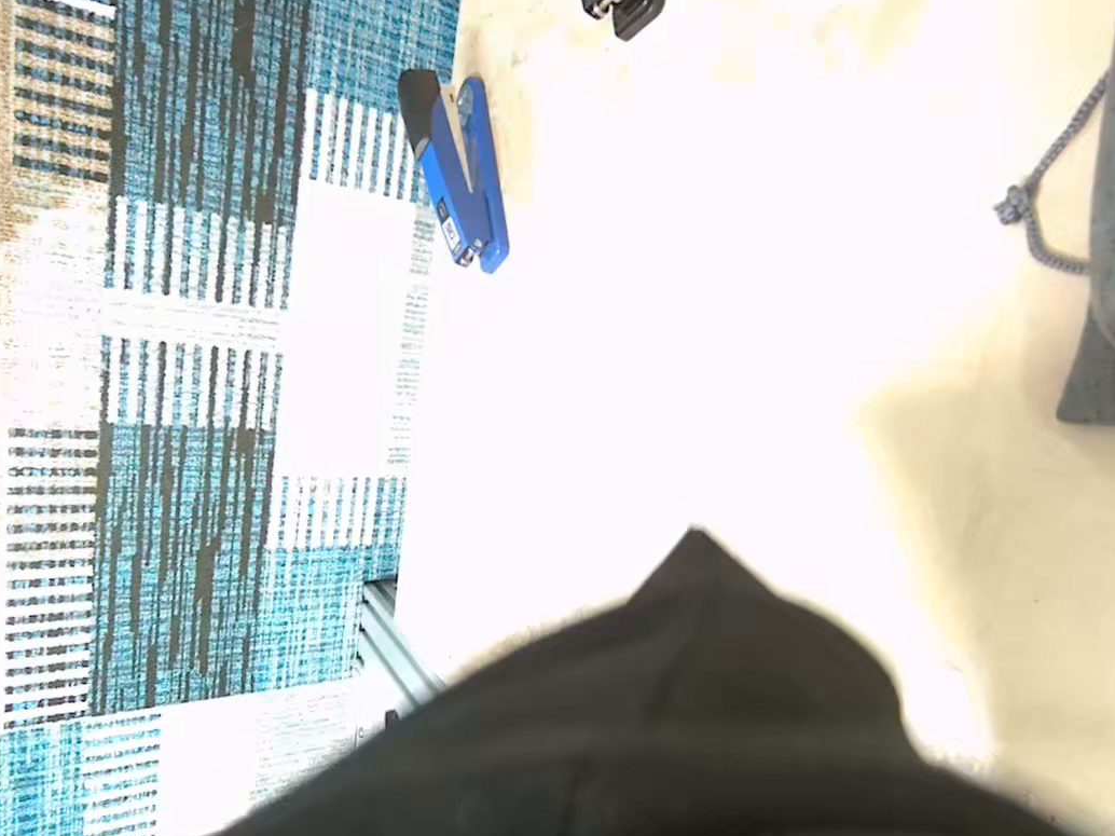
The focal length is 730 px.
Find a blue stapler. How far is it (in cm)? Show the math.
Location: (444, 122)
Edge pixels: (439, 77), (468, 264)
Size in pixels = sqrt((468 - 439)**2 + (264 - 77)**2) = 189 px
Physical size ~ 14.3 cm
Distance = focal length * physical size / size in pixels = 730 * 14.3 / 189 = 55.2 cm
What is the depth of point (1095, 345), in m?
0.225
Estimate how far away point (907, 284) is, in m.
0.281
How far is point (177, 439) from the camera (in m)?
0.646
